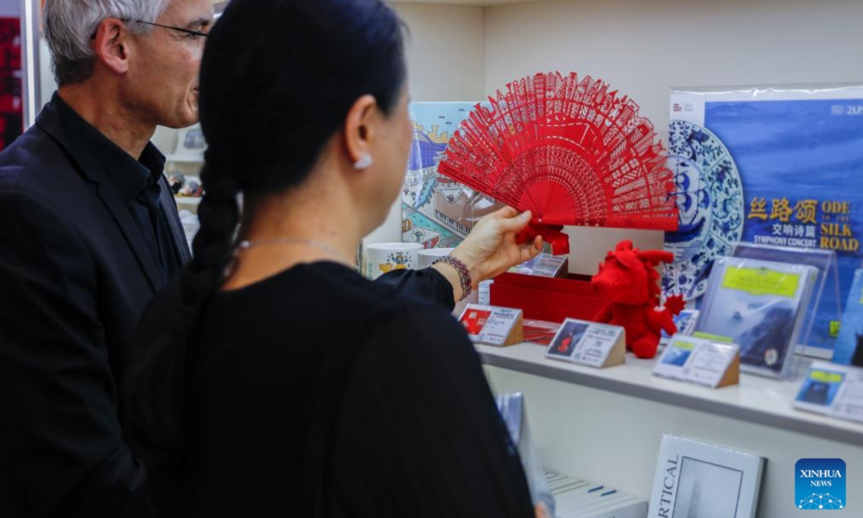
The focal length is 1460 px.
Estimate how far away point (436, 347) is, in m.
1.153
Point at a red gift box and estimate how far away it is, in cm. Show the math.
Pixel: (546, 296)
Opposite edges: (489, 290), (603, 303)
Apparent size = sqrt((603 - 489)^2 + (303 - 290)^2) = 115 px
Actual size: about 14.0 cm
Distance = focal length * actual size / apparent size = 1460 * 14.0 / 115 = 177.7 cm
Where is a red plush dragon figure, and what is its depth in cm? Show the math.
Pixel: (636, 297)
Opposite edges: (620, 242), (652, 357)
Apparent size = sqrt((652 - 620)^2 + (357 - 242)^2) = 119 px
Actual size: about 13.5 cm
Distance = focal length * actual size / apparent size = 1460 * 13.5 / 119 = 165.6 cm
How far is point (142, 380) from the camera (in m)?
1.255
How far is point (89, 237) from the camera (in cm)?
162.2
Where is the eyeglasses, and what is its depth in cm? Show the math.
Pixel: (164, 26)
Opposite edges: (93, 33), (208, 34)
Apparent size = sqrt((208 - 93)^2 + (34 - 33)^2) = 115 px
Actual size: about 13.9 cm
Distance = focal length * actual size / apparent size = 1460 * 13.9 / 115 = 176.5 cm
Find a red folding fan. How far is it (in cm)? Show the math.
Pixel: (565, 155)
Opposite edges: (460, 126), (672, 183)
Apparent size = sqrt((672 - 460)^2 + (183 - 126)^2) = 220 px
Actual size: about 26.4 cm
Distance = focal length * actual size / apparent size = 1460 * 26.4 / 220 = 175.2 cm
